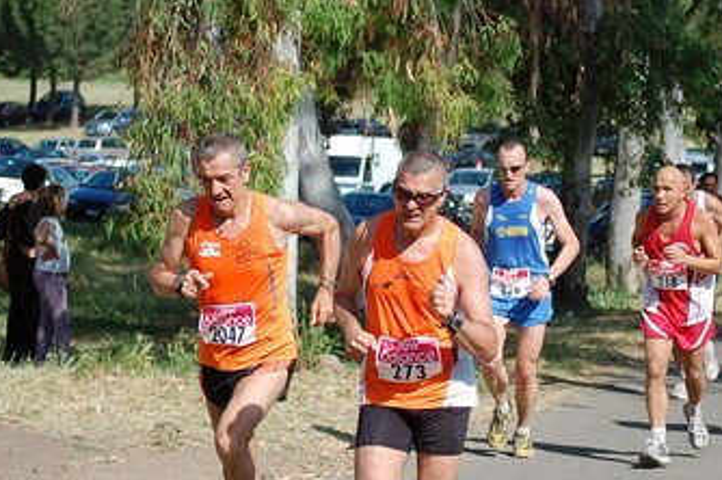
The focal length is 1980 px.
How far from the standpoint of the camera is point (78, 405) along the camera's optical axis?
13.6 metres

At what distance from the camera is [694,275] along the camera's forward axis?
13.3m

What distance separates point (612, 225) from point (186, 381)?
694 inches

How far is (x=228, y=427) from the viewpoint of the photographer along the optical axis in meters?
8.69

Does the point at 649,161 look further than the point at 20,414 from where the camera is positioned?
Yes

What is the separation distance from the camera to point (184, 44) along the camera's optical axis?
16492mm

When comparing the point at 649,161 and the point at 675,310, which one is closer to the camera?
the point at 675,310

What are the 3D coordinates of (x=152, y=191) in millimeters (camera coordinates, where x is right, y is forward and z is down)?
(-1713, 16247, -400)

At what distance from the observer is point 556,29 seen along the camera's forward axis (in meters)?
25.8

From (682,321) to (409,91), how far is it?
19.3ft

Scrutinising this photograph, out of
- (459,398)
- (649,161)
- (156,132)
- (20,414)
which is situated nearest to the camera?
(459,398)

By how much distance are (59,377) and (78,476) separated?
3824 millimetres

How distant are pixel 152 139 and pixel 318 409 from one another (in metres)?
2.81

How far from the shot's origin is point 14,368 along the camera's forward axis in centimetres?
1582

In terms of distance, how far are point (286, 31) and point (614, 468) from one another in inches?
207

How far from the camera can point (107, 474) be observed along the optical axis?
1155cm

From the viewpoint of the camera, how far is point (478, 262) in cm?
806

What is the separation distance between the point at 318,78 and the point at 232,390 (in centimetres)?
996

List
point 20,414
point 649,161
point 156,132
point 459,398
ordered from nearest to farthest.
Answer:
point 459,398, point 20,414, point 156,132, point 649,161

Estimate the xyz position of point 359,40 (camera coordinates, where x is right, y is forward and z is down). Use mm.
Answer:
(-10, 18566, -1882)

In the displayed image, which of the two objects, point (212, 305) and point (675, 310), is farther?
point (675, 310)

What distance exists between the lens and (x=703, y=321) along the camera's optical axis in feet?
44.0

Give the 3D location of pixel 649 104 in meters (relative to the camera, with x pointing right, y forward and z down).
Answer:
(3.96, 27.05, -1.85)
